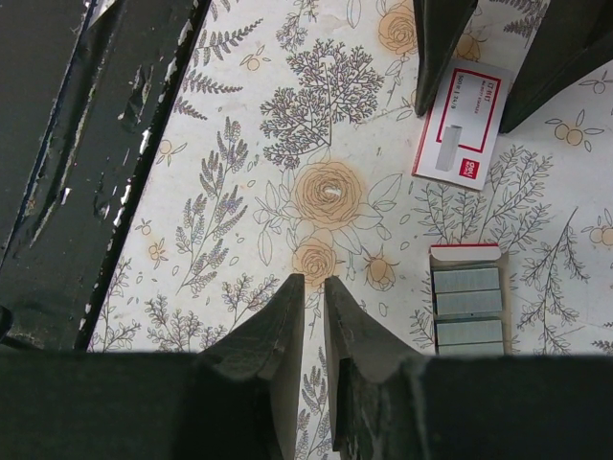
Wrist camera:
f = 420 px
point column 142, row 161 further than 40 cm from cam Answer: Nope
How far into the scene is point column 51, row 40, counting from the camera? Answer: I'd estimate 25.6 cm.
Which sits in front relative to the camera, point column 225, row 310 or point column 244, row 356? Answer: I'd say point column 244, row 356.
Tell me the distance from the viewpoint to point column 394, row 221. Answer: The depth is 24.3 cm.
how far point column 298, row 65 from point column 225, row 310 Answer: That's roughly 15.3 cm.
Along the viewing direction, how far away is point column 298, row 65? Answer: Its depth is about 24.8 cm.
